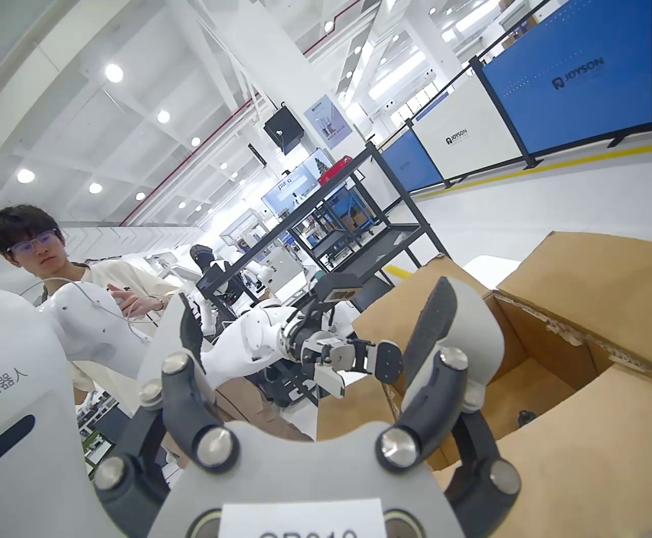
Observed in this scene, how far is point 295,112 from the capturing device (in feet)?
10.299

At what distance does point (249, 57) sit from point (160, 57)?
56.08 inches

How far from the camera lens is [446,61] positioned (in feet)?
13.610

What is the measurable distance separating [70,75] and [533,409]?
4703 millimetres

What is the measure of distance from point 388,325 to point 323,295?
182mm

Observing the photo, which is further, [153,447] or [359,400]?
[359,400]

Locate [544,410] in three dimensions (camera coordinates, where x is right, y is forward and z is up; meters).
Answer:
(0.315, 0.332, -0.201)

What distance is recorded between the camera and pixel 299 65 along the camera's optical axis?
3.030 m

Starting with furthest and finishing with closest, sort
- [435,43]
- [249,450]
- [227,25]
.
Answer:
[435,43]
[227,25]
[249,450]

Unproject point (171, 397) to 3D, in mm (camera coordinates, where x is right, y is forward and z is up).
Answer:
(-43, 70, -37)

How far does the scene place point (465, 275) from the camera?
425 mm

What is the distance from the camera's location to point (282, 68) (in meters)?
3.042

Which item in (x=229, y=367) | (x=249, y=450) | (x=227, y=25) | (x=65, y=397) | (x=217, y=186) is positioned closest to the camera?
(x=249, y=450)

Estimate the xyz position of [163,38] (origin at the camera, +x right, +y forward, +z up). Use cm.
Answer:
(-219.4, 304.7, 316.7)

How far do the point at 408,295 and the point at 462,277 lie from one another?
98 millimetres

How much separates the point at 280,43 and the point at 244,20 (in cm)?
56.4

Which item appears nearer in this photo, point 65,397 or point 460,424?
point 460,424

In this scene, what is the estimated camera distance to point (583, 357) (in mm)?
261

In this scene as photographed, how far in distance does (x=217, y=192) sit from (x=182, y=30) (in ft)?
9.361

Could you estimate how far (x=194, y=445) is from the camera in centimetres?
6.0

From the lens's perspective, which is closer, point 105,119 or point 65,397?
point 65,397

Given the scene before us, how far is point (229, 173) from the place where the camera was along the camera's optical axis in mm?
5303

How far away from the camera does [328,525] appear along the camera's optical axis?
44 millimetres
